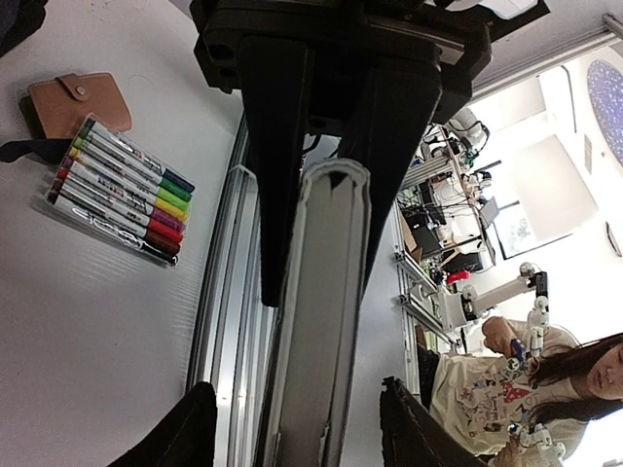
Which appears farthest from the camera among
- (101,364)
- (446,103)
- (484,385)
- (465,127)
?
(465,127)

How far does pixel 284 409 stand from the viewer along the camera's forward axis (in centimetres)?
6.4

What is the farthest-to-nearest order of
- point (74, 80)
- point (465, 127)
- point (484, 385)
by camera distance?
point (465, 127)
point (484, 385)
point (74, 80)

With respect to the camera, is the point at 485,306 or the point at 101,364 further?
the point at 485,306

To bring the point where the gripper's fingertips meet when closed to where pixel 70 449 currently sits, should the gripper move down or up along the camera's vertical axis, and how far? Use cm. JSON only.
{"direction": "down", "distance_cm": 11.9}

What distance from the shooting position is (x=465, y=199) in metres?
2.640

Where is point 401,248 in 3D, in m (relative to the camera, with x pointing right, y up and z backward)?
(0.263, -0.056, -0.861)

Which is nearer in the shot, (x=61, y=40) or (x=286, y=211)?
(x=286, y=211)

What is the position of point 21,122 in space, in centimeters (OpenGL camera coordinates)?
(-26.2, 9.8, -22.1)

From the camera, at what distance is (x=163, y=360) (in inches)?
10.73

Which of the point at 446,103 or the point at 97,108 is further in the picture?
the point at 97,108

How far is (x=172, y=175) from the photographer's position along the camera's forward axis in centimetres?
33.6

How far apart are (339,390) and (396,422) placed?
0.031 m

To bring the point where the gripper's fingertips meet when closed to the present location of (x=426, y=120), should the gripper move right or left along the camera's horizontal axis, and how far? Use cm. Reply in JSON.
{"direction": "right", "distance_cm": 3.5}

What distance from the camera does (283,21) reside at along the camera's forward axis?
8.2 centimetres

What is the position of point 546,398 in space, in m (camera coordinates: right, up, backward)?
(0.686, -0.482, -0.673)

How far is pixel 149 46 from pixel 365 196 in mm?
462

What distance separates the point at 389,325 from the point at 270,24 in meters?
0.665

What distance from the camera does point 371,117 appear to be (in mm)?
86

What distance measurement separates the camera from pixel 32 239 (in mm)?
210

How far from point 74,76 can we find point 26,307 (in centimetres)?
22.8

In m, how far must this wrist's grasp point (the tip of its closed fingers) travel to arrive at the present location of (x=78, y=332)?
0.226

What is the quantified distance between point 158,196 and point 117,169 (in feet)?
0.168

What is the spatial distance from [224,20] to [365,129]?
0.172 feet

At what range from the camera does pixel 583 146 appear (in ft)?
11.078

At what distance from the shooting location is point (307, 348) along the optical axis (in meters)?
0.066

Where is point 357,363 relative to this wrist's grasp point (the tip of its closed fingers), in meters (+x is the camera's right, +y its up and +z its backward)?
(0.091, -0.176, -0.427)
